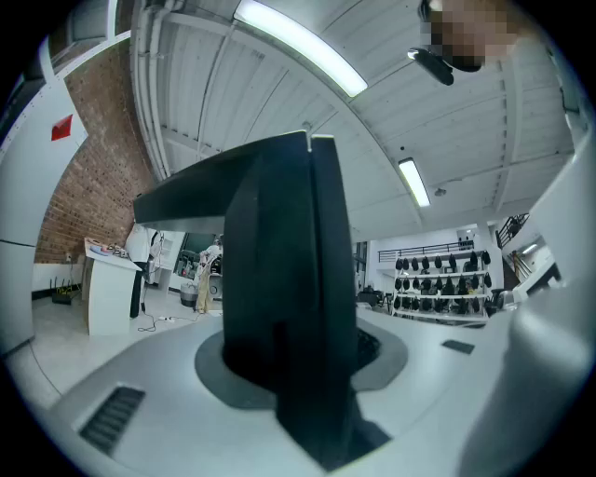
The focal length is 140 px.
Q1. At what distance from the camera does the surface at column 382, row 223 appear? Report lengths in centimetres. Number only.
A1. 363

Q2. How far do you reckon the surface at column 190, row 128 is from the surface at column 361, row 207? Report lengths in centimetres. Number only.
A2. 378

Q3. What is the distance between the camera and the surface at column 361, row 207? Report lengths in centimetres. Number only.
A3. 313

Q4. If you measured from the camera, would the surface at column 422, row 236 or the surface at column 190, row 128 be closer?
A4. surface at column 190, row 128

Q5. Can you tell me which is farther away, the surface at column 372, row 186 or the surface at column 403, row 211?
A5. surface at column 403, row 211

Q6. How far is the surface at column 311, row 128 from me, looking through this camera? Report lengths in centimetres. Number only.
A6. 159

